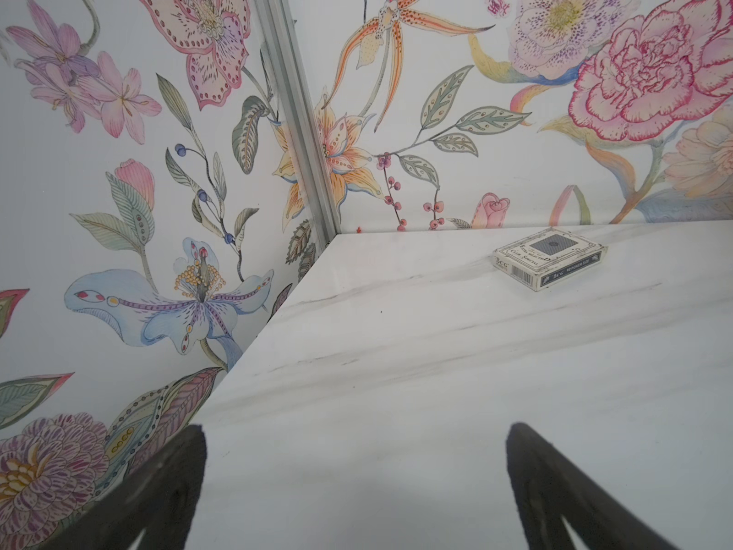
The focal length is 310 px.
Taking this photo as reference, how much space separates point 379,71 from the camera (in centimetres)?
43.1

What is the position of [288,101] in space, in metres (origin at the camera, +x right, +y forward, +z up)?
(-0.123, 0.472, 0.254)

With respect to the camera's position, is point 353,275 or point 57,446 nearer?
point 57,446

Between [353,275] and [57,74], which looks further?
[353,275]

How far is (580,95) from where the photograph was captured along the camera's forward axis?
0.375m

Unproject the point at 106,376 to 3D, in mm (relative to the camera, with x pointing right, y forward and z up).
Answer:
(-225, 262, -82)

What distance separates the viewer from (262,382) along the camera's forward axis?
0.292 m

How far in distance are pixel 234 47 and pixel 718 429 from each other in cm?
56.4

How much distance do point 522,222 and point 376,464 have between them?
0.399 m

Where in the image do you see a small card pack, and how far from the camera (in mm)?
(550, 257), 334 mm

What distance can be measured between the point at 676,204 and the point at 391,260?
36.7 cm

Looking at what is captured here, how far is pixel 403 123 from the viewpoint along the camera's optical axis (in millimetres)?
456

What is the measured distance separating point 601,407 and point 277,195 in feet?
1.432

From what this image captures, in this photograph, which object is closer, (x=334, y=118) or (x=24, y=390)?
(x=24, y=390)

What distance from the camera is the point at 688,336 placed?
24.7 centimetres

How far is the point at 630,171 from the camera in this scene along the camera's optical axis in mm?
398

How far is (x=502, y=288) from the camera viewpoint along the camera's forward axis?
1.113 ft

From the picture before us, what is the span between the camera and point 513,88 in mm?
392
